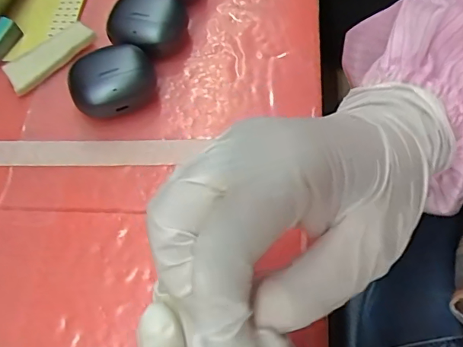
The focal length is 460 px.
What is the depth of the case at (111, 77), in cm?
31.1
